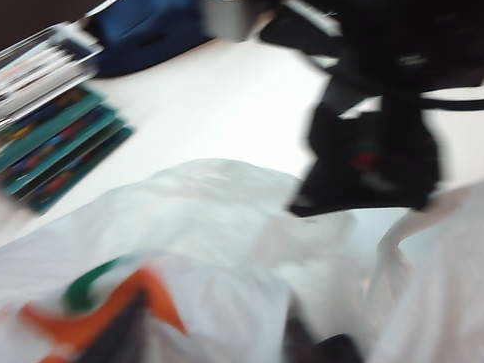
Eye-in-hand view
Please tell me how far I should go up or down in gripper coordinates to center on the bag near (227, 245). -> down: 18.6 cm
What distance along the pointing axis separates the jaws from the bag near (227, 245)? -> 21.2 cm
